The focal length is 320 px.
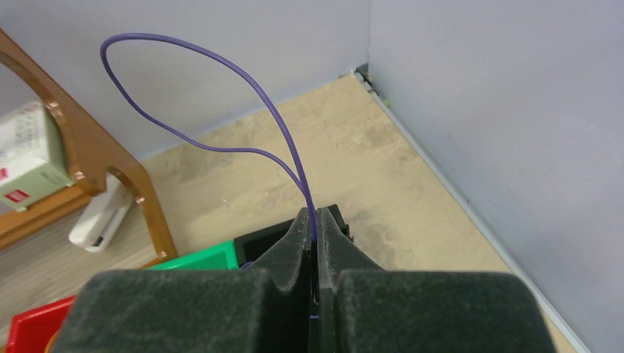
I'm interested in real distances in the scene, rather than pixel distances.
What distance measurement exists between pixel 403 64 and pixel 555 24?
243mm

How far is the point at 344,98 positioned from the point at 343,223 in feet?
0.922

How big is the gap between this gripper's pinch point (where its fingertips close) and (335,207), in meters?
0.204

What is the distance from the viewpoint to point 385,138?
49.4 centimetres

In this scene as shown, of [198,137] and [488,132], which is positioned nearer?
[488,132]

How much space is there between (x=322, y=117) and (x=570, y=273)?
385 millimetres

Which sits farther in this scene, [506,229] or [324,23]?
[324,23]

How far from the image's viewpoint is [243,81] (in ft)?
1.664

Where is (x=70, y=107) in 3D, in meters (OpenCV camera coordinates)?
(-0.277, -0.084, 0.353)

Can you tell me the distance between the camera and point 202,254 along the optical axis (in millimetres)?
342

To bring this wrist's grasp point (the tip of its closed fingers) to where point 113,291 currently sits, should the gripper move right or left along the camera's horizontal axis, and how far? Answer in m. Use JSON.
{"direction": "left", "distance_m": 0.020}

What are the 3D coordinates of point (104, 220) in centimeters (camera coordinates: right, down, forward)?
(-28.1, 5.1, 41.8)

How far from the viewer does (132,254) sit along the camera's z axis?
435 millimetres

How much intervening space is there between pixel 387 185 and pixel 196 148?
12.42 inches

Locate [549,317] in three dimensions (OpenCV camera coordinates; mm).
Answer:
(250, 147, 342)

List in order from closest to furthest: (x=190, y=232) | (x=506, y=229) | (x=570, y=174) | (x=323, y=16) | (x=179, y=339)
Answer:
1. (x=179, y=339)
2. (x=570, y=174)
3. (x=506, y=229)
4. (x=190, y=232)
5. (x=323, y=16)

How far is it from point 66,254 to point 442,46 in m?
0.576

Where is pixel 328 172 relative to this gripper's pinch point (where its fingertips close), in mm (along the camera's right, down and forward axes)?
(17, -29, 324)

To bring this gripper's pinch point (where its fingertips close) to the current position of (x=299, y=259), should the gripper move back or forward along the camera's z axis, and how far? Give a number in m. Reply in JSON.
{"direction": "back", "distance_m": 0.065}

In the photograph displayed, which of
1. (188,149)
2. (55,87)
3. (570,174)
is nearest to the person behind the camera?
(570,174)

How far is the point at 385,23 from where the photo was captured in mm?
480

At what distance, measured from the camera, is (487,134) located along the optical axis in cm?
37.0

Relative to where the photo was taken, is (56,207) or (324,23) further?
(324,23)

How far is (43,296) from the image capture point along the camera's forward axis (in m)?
0.420

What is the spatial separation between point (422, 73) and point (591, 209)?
0.848 feet

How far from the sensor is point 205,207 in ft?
1.527

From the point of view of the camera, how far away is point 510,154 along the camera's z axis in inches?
13.76
